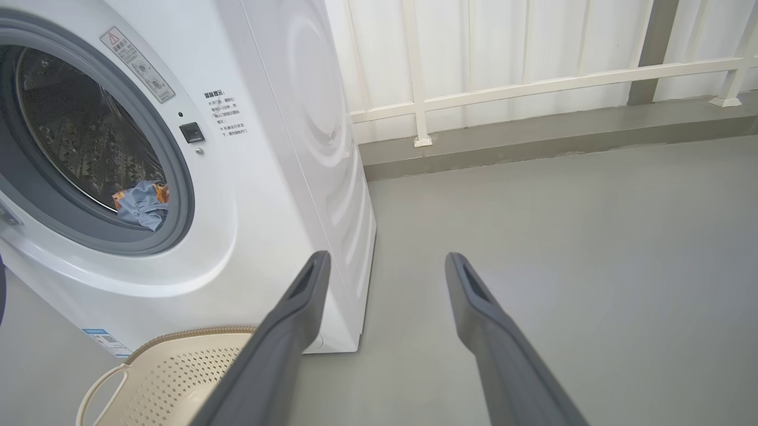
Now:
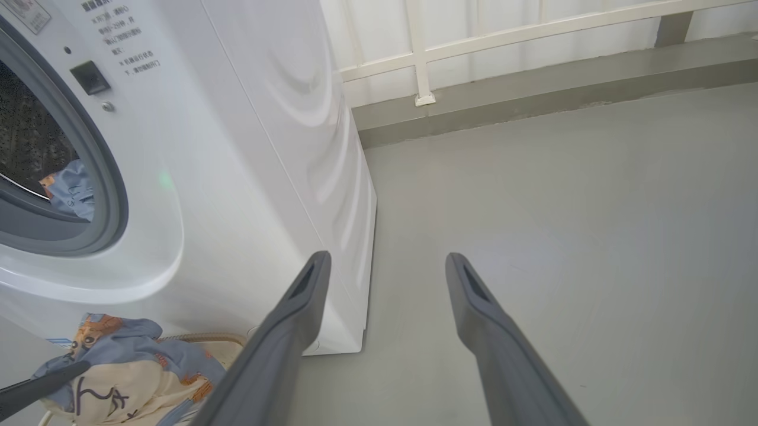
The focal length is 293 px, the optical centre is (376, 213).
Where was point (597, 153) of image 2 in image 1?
[567, 197]
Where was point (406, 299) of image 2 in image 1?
[397, 311]
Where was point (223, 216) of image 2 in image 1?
[267, 231]
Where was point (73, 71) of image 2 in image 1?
[181, 127]
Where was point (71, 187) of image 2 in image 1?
[137, 201]
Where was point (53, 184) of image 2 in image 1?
[123, 198]
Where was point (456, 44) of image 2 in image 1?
[451, 97]
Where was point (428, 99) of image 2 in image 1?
[425, 142]
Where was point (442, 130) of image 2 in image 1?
[437, 169]
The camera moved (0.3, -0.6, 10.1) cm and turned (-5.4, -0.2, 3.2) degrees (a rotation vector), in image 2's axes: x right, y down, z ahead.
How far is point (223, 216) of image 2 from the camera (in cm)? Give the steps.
Same point in image 1: (267, 231)
Lens distortion: small
With the camera's turn undone = (267, 231) rotated by (5.4, 0.2, -3.2) degrees = (269, 209)
Disparity in x = 269 - 223 = 46 px
Pixels from centre = 269 - 376 = -107 px
Depth = (focal length × move right - pixels from centre × move ahead) / disparity = (293 × 0.3 - (-107) × 10.1) / 46 = (87.9 - (-1080.7)) / 46 = 1168.6 / 46 = 25.4 cm
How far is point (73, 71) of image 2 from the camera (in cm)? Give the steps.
Same point in image 1: (181, 127)
Lens distortion: too large to triangulate
Depth by eye ≈ 19.7 cm
